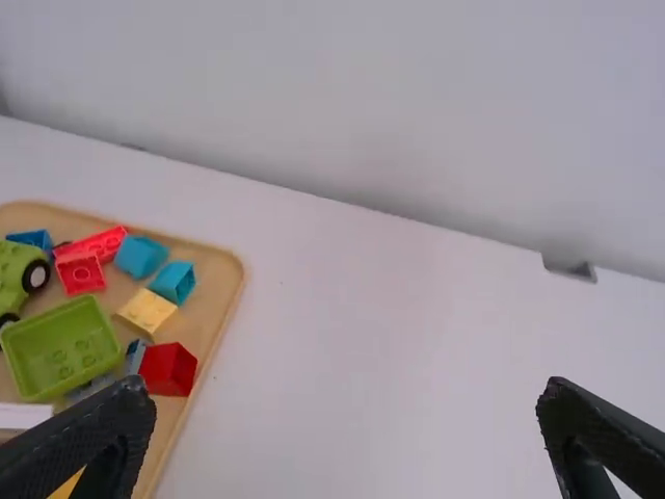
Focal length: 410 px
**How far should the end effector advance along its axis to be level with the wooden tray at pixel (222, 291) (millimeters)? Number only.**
264

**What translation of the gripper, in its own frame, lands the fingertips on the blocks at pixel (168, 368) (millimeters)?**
129 to the left, then 137 down, then 163 forward

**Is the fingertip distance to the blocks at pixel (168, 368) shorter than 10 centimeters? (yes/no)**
No

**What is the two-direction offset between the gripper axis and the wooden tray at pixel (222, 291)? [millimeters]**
115 to the left, then 132 down

